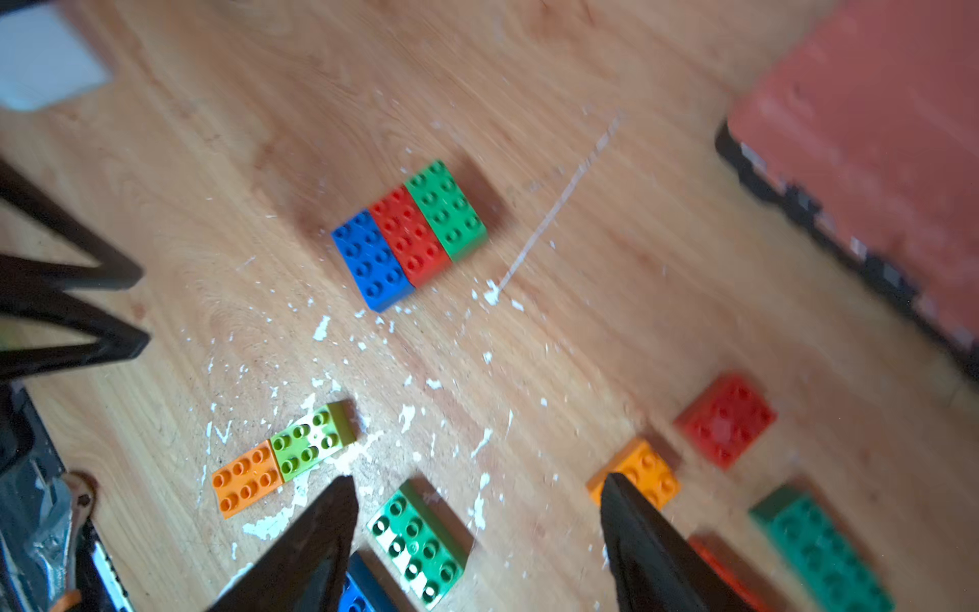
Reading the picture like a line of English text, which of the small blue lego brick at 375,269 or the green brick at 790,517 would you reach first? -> The small blue lego brick
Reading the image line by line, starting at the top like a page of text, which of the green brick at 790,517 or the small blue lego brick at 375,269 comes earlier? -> The small blue lego brick
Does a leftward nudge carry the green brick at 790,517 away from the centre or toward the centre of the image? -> Toward the centre
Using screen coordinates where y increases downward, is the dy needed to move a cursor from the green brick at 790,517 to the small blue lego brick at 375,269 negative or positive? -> Negative
